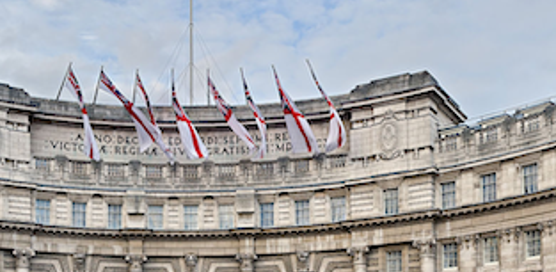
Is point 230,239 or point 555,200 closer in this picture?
point 555,200

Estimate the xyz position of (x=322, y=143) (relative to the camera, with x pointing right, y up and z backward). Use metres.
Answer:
(2.70, -0.45, -69.54)

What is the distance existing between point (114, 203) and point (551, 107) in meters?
25.9

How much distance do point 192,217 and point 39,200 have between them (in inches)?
369

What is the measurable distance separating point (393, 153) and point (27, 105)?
70.3ft

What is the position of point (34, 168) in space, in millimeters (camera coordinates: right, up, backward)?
(-14287, -1872, -65147)

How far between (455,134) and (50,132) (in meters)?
24.0

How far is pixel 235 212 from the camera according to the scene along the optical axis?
67840 mm

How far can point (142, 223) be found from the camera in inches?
2646

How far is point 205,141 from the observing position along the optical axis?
71305 mm

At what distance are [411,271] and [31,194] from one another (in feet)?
72.8

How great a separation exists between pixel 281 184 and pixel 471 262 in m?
12.5

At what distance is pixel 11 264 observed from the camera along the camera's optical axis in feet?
208

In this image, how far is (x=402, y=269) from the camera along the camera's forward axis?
63.9 meters

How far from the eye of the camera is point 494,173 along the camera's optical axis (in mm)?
61135

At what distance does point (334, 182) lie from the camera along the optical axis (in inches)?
2609

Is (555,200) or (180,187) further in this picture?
(180,187)

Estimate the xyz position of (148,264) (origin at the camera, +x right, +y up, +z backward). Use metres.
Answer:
(-7.87, -7.77, -67.68)

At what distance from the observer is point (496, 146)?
61082 mm

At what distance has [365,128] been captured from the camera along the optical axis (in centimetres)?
6635
